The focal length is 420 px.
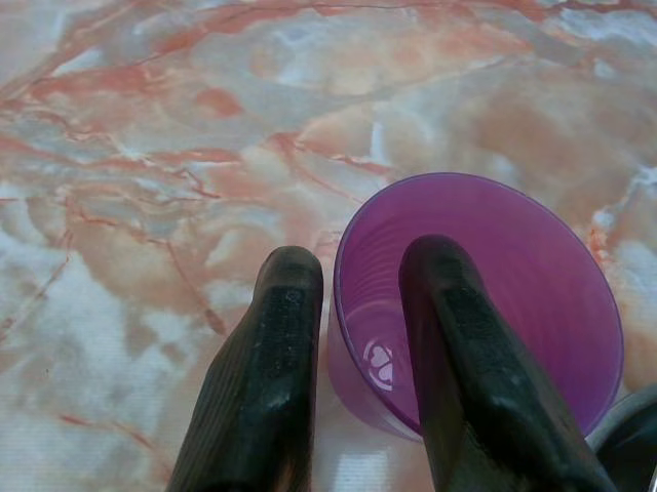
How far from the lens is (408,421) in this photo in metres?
0.098

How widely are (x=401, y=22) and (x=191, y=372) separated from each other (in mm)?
271

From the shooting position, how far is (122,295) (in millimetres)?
174

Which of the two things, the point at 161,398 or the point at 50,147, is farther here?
the point at 50,147

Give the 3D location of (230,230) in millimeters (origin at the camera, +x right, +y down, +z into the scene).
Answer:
(-48, -8, 196)

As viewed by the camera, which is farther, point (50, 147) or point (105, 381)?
point (50, 147)

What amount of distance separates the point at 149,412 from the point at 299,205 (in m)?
0.111

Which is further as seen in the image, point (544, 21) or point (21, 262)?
point (544, 21)

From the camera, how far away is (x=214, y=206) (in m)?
0.201

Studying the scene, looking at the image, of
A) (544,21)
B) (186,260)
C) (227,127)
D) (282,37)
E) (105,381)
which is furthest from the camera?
(544,21)

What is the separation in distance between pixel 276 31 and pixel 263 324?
0.258m

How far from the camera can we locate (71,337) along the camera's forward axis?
16.4cm

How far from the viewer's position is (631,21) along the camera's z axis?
34.5 centimetres

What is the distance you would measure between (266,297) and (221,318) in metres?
0.106

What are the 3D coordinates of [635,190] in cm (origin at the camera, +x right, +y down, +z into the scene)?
(18.1, -3.4, 24.7)

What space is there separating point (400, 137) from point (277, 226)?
0.306ft

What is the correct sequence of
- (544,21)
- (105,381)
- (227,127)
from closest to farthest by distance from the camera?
(105,381)
(227,127)
(544,21)

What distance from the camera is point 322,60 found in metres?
0.265

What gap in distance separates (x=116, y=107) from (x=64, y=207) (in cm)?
6.7

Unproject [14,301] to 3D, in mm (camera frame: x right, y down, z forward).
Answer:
(-127, 22, 167)

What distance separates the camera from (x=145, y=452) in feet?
0.488

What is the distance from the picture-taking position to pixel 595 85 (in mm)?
294

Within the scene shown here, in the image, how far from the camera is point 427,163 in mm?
234
